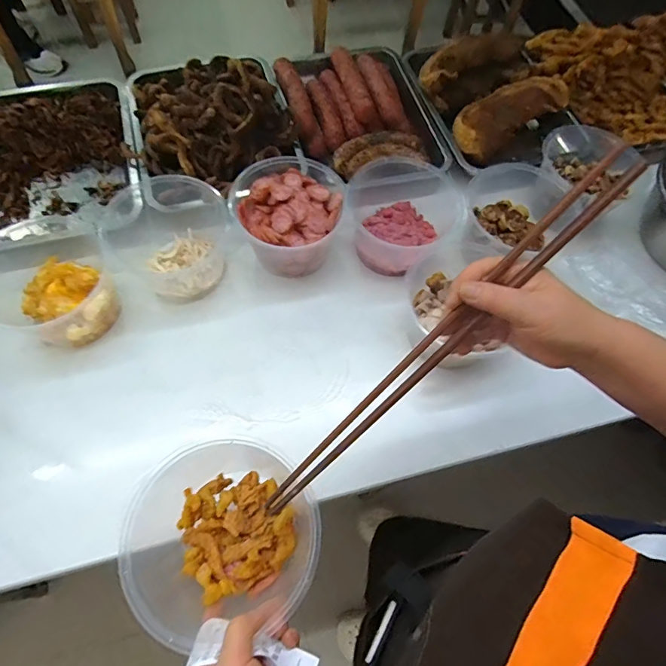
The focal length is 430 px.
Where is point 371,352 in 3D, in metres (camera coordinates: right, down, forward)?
(0.056, 0.029, 0.633)

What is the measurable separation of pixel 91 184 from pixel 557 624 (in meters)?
0.847

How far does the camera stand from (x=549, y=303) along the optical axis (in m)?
0.332

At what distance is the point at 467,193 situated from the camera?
79.7cm

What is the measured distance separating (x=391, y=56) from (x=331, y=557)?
1202mm

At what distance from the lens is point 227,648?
0.327 metres

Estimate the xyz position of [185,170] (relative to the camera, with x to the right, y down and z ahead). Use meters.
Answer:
(-0.235, -0.259, 0.693)

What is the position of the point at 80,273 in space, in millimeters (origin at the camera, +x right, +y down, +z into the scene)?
(-358, -84, 614)

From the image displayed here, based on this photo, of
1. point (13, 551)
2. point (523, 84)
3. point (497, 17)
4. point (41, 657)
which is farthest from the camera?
point (497, 17)

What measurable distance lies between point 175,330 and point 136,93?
463mm

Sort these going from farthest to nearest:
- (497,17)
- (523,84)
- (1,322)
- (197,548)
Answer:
(497,17)
(523,84)
(1,322)
(197,548)

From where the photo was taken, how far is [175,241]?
677 mm

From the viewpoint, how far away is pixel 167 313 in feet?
2.094

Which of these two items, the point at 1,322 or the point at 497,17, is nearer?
the point at 1,322

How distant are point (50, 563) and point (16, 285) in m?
0.394

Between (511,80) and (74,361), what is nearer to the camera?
(74,361)

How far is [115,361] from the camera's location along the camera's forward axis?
611 millimetres

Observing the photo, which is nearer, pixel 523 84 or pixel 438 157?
pixel 438 157

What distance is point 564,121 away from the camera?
2.740 feet

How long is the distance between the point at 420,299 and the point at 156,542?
0.469m

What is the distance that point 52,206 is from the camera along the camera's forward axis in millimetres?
721

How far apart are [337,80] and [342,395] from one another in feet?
2.044

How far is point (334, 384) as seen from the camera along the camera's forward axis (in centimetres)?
61.4
